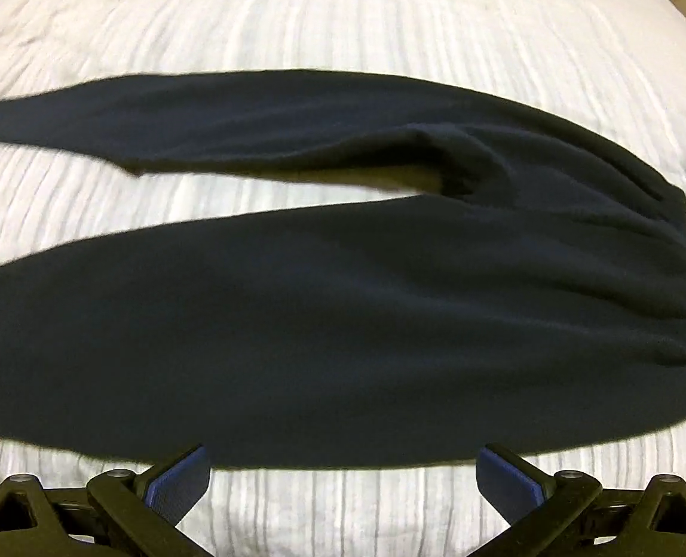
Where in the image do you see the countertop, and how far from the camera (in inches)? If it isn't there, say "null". null
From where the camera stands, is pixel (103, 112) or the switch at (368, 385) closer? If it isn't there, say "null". null
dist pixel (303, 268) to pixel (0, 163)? about 13.9 inches
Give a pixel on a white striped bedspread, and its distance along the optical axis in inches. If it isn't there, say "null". (340, 6), 19.6 inches
